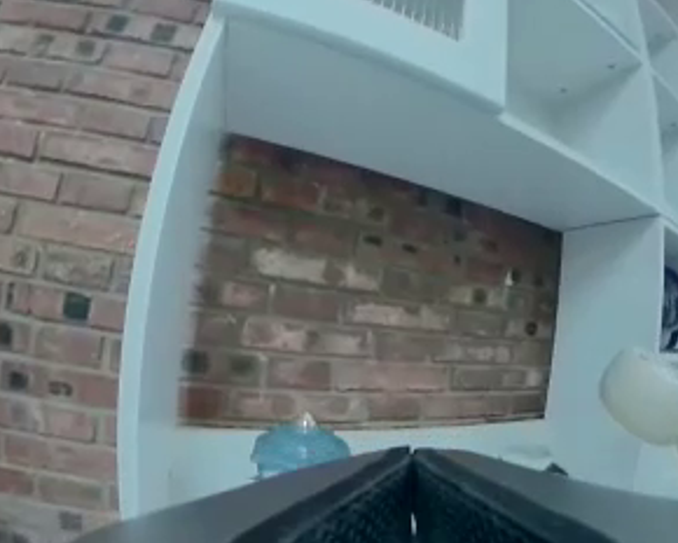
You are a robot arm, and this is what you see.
> Estimate depth: point (403, 83). Round it. Spell it out.
thirty-three centimetres
> I want to know how far point (482, 85) is from the camera. Round it. Spell it out.
thirty-three centimetres
> Range to point (562, 417)? Round it. Spell it out.
sixty-one centimetres
> Distance of point (354, 279) from camera < 50 centimetres? Reply YES or NO.
NO
> Nearer to camera: point (564, 19), or point (583, 392)?
point (564, 19)
> If I'm looking through this camera, how far away is point (256, 342)? Round it. Spell it out.
fifty-nine centimetres
